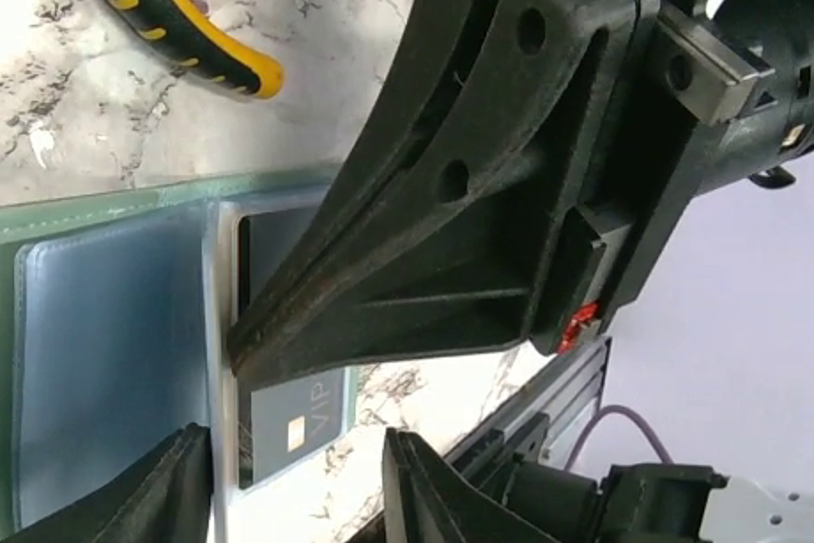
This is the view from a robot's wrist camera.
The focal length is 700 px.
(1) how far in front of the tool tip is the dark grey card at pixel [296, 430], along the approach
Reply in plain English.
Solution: Only counting the approach direction, the dark grey card at pixel [296, 430] is forward of the fingertip plane by 51 millimeters.
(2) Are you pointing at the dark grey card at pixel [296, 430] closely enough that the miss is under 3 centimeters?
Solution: Nope
